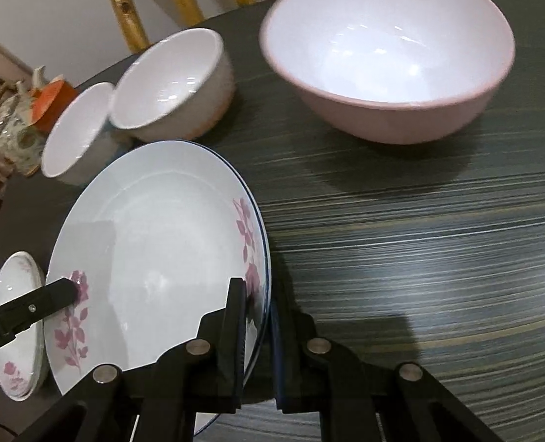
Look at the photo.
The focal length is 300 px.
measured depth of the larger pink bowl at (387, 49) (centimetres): 17.9
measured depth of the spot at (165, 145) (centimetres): 16.2
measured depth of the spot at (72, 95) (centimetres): 32.4
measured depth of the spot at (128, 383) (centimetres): 6.4
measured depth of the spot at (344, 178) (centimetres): 19.7
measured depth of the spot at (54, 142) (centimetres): 26.4
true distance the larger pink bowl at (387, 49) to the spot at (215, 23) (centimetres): 25.0
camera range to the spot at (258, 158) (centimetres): 22.7
